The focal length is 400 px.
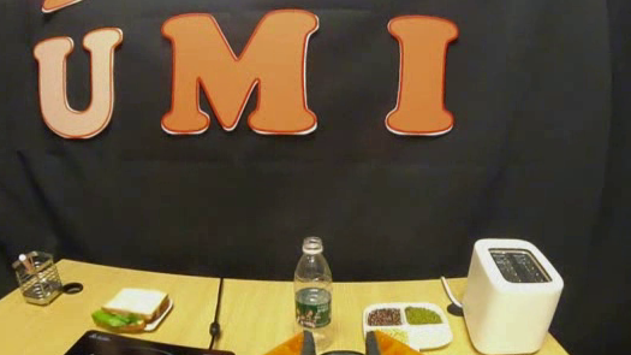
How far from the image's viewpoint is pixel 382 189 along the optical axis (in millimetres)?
856

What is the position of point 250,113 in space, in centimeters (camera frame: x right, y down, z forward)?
(-14.0, -15.5, 81.2)

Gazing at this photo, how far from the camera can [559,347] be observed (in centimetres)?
48.3

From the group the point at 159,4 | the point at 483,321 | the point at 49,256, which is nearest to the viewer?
the point at 483,321

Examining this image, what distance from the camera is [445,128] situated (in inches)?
32.55

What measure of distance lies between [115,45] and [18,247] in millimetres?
745

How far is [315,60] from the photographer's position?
31.16 inches

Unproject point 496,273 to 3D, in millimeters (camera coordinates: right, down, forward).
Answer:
(269, 165, 514)

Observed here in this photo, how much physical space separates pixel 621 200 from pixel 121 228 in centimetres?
123.2

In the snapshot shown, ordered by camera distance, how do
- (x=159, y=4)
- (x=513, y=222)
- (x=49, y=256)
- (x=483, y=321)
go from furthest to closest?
(x=513, y=222)
(x=159, y=4)
(x=49, y=256)
(x=483, y=321)

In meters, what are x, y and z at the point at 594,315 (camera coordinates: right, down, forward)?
(0.709, 0.411, 0.738)

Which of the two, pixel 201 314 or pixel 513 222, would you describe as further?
pixel 513 222

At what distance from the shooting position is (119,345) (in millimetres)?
475

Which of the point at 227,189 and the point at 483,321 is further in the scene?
the point at 227,189

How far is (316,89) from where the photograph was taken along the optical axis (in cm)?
80.6

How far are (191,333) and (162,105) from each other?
1.814 ft

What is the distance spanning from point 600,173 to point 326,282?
2.587 feet

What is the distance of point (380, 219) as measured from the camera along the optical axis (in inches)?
34.30

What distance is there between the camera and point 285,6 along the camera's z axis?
2.520ft

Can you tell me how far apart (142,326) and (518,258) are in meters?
0.65

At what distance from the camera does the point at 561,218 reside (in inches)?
33.26

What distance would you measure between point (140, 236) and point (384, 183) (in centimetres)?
61.2
